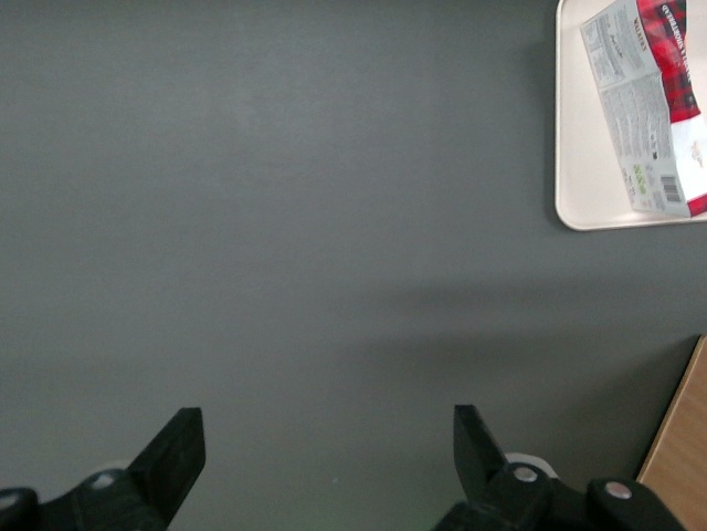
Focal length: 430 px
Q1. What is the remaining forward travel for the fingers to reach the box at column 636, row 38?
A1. About 261 mm.

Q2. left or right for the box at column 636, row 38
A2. Right, I think.

